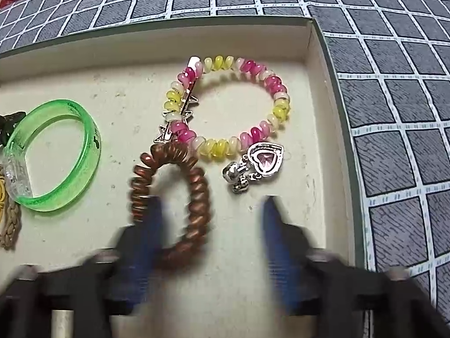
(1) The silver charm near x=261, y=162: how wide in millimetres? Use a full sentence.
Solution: A grasp on the silver charm near x=261, y=162 requires a jaw opening of about 16 millimeters.
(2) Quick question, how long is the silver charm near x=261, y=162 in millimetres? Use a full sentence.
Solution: Taking its longest dimension, the silver charm near x=261, y=162 measures about 34 millimeters.
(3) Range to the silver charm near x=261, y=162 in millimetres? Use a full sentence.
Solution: Seen from the camera, the silver charm near x=261, y=162 lies at a depth of 138 millimeters.
